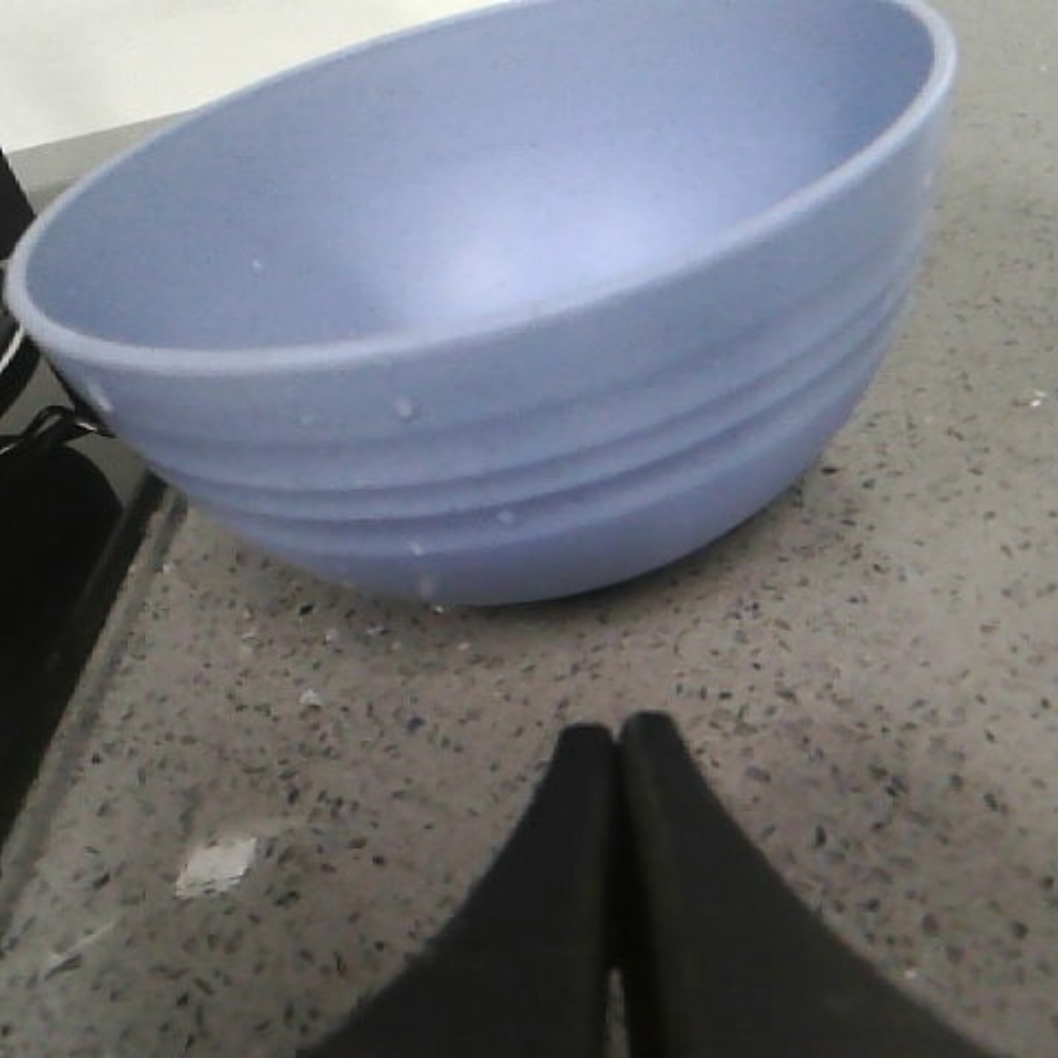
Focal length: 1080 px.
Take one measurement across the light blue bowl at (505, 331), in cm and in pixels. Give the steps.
Physical size: about 12.6 cm
Edges: (7, 301), (902, 301)
Size in the image = 902 - 7 = 895 px
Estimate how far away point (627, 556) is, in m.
0.15
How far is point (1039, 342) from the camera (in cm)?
22.9
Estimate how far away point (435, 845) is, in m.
0.16
